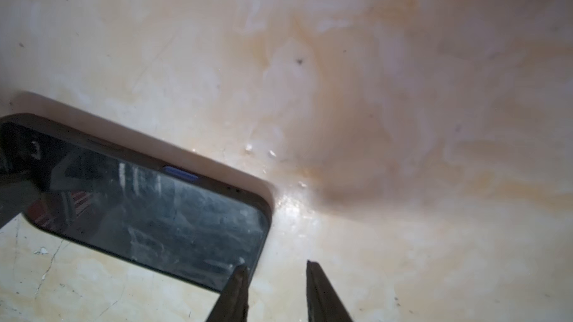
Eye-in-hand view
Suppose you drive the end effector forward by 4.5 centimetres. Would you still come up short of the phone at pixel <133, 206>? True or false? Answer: false
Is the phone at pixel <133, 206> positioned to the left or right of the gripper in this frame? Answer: left
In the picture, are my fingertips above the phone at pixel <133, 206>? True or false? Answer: false
